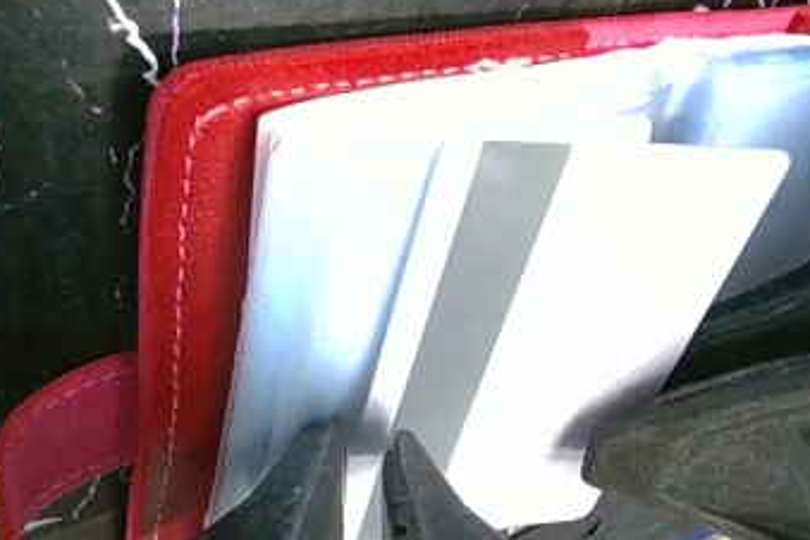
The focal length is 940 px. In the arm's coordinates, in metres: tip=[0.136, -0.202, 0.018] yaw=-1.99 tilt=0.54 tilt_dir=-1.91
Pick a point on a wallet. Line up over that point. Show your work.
Wallet: at (144, 409)
Going straight down, the gripper lands at: (358, 438)
Offset right in the image ≈ -0.031 m
Offset up in the image ≈ 0.028 m
Image right, in the arm's axes = (cos(yaw), sin(yaw)) = (cos(-1.99), sin(-1.99)) = (-0.407, -0.913)
Image up, in the arm's axes = (-sin(yaw), cos(yaw)) = (0.913, -0.407)
Move = offset right * image right + offset up * image up = -0.031 * (-0.407, -0.913) + 0.028 * (0.913, -0.407) = (0.038, 0.017) m
New position = tip + move = (0.136, -0.202) + (0.038, 0.017) = (0.174, -0.185) m
Length of the move = sqrt(0.038^2 + 0.017^2) = 0.042 m
Already lined up (within 0.02 m)? 0.042 >= 0.02, so no
